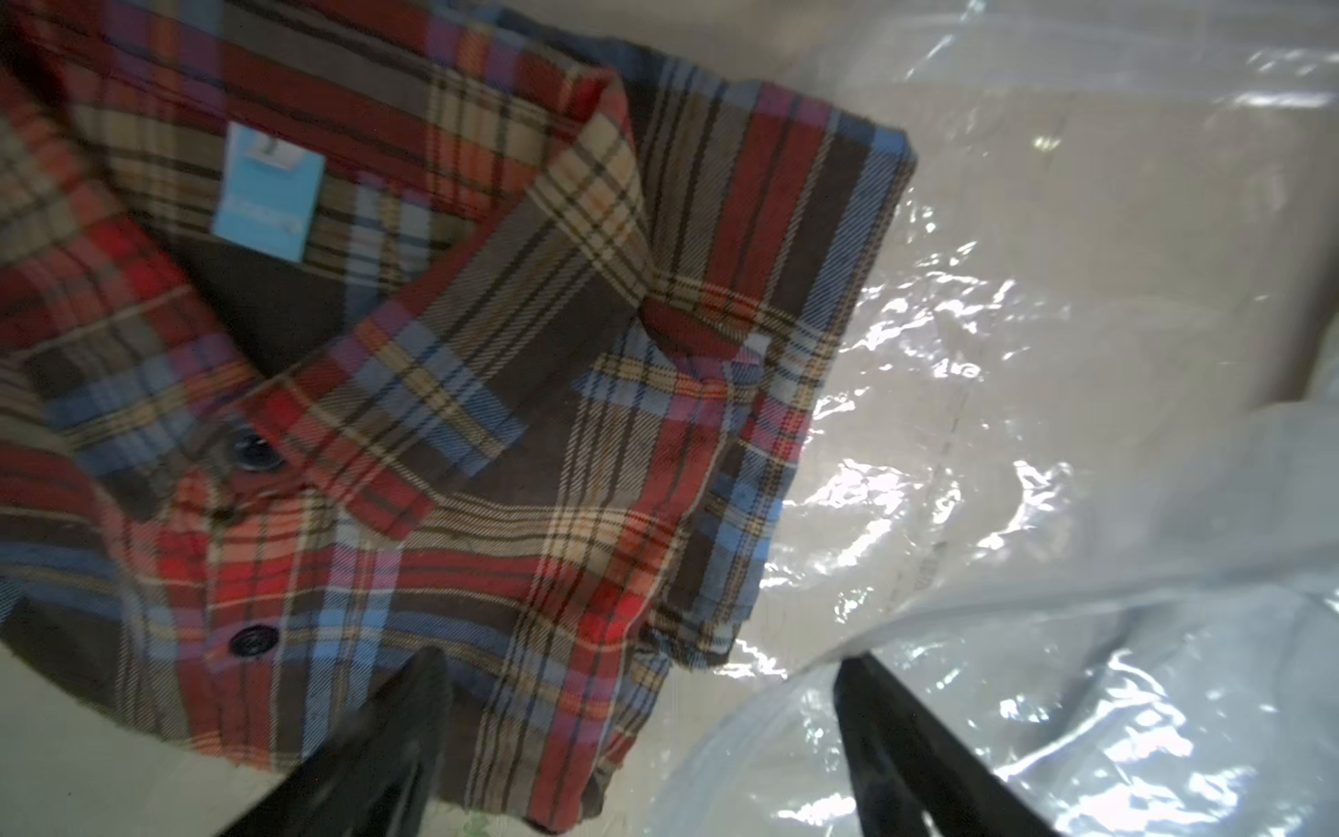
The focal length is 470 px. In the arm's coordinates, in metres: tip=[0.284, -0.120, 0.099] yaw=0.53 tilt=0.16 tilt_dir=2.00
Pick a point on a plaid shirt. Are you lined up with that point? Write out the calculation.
Plaid shirt: pixel (523, 373)
Going straight down, the gripper lands at: (653, 521)
Error right in the picture ≈ -0.034 m
Error up in the picture ≈ 0.048 m
Picture right, in the arm's axes = (cos(yaw), sin(yaw)) = (cos(0.53), sin(0.53)) = (0.863, 0.506)
Picture up, in the arm's axes = (-sin(yaw), cos(yaw)) = (-0.506, 0.863)
Move = error right * picture right + error up * picture up = -0.034 * (0.863, 0.506) + 0.048 * (-0.506, 0.863) = (-0.054, 0.024) m
Goal = tip + move = (0.284, -0.120) + (-0.054, 0.024) = (0.230, -0.096) m
Distance to move = sqrt((-0.054)^2 + 0.024^2) = 0.059 m
Lined up (within 0.02 m)? 0.059 >= 0.02, so no
